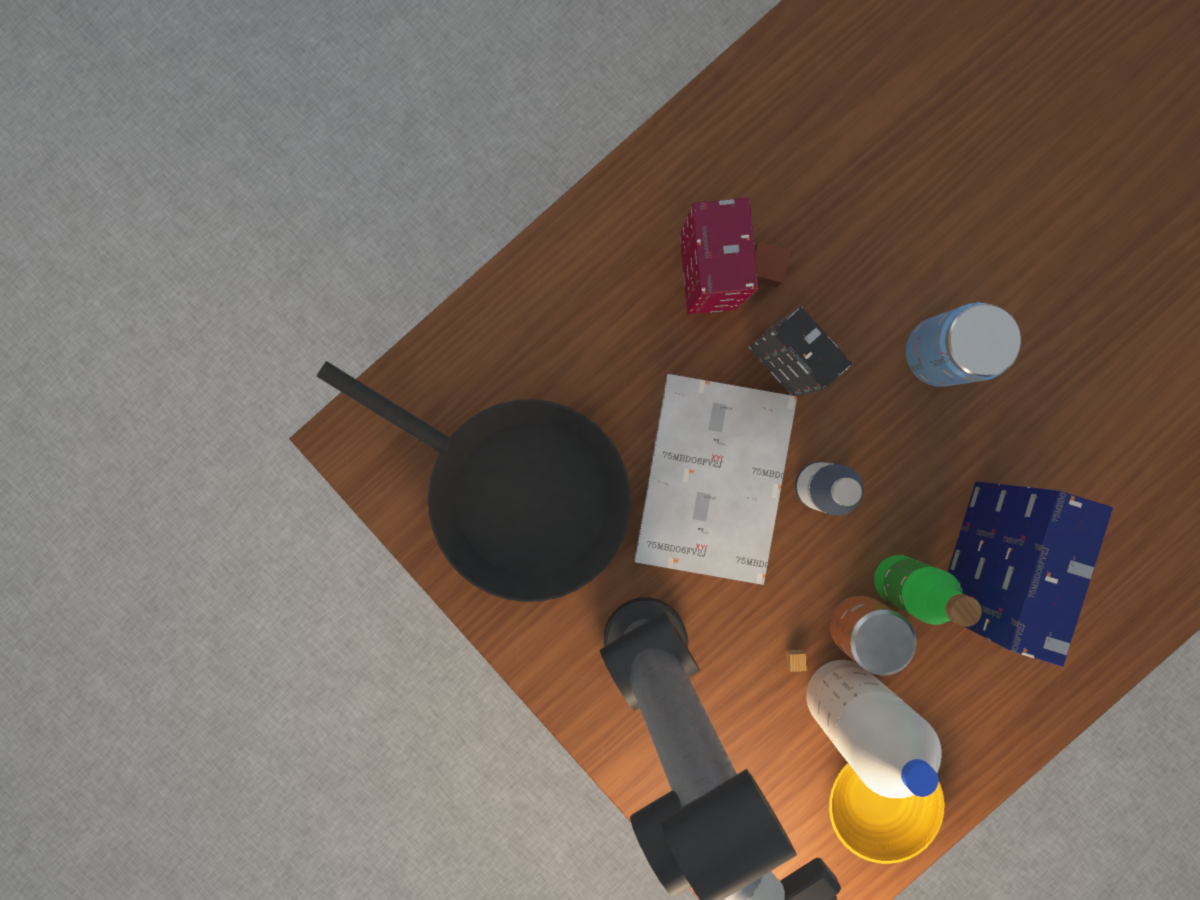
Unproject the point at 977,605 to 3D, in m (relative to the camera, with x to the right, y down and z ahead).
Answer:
(0.377, 0.155, 1.017)

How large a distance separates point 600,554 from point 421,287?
87.3cm

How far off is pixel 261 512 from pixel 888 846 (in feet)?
4.09

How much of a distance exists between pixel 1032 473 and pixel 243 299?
1.40 m

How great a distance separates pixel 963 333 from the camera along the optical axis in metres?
1.09

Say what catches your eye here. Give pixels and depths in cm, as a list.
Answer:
- bottle [925,592]: 108.5 cm
- box [800,354]: 107.0 cm

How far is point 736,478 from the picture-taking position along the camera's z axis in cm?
122.5

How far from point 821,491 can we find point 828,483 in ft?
0.04

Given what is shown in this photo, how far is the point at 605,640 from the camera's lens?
3.989 ft

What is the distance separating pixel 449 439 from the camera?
1.20 m

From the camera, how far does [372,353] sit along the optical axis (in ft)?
6.25

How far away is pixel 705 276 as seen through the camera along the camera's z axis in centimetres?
106.7

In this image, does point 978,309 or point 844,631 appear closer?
point 978,309

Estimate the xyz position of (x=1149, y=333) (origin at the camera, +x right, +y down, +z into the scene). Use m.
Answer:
(0.672, -0.142, 1.244)

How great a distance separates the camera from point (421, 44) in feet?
6.23

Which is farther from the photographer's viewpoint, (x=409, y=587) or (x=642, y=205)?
(x=409, y=587)

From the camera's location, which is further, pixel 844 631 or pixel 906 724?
pixel 844 631

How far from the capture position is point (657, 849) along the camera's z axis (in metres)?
0.86
